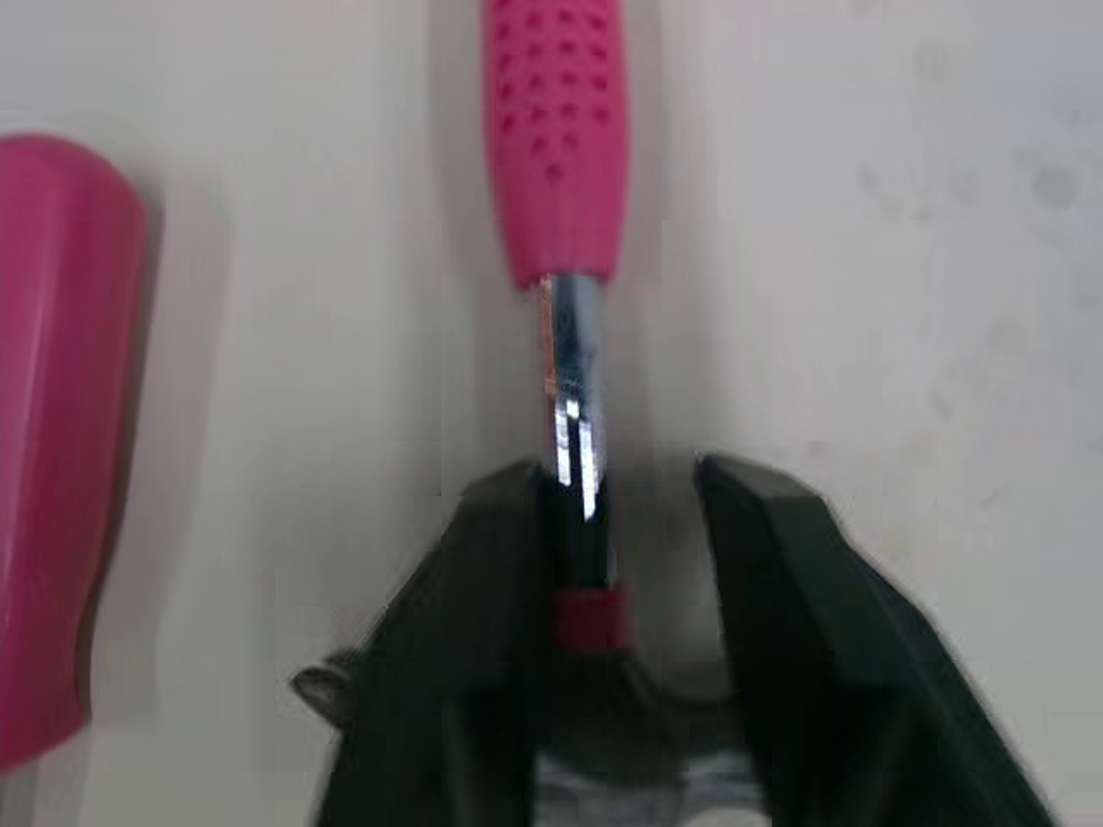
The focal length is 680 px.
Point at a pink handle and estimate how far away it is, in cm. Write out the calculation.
Location: (557, 87)
Edge pixels: (489, 145), (628, 139)
Size in the image = √((628 - 489)² + (145 - 139)²) = 139 px
True size ≈ 2.0 cm
Depth = focal length · true size / size in the image = 680 · 2.0 / 139 = 9.8 cm
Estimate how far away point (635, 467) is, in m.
0.099
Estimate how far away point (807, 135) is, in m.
0.106
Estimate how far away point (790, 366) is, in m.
0.102
